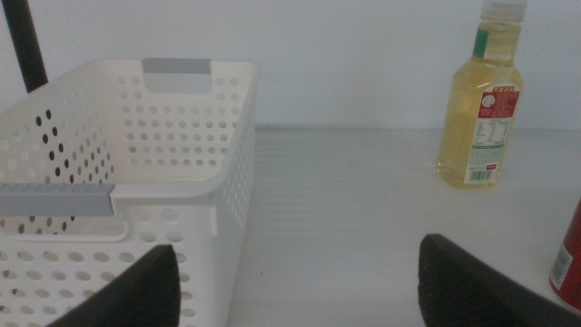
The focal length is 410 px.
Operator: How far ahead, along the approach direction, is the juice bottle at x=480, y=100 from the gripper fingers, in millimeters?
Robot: 324 millimeters
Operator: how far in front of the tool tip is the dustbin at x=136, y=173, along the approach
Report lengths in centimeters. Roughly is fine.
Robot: 34 centimeters
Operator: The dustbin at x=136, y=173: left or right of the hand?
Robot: left
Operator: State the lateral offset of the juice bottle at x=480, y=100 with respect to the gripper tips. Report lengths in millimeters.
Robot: right: 194 millimeters
